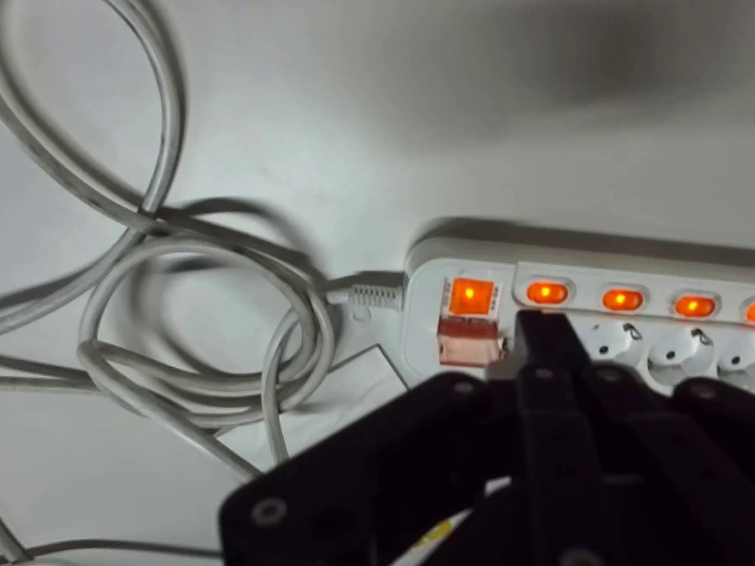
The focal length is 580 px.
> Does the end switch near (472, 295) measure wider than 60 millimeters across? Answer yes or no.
No.
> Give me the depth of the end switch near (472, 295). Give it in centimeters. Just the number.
30.7
